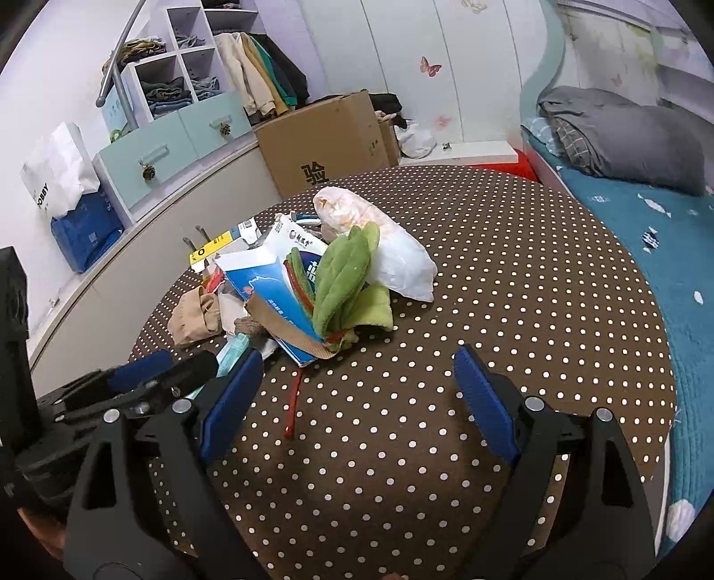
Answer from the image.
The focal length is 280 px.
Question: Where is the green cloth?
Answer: The green cloth is in the pile of items on top of the polka-dot surface.

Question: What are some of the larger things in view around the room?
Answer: Table, bed, cabinets, cardboard box, pillow

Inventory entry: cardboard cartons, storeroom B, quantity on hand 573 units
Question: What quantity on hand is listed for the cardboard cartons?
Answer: 573 units

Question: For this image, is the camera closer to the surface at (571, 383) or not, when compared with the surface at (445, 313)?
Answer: Yep

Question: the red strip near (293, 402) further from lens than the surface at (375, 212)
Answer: Nope

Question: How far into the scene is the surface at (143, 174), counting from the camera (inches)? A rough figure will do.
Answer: 26 inches

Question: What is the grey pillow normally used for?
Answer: It is normally used to support the head while sleeping or resting.

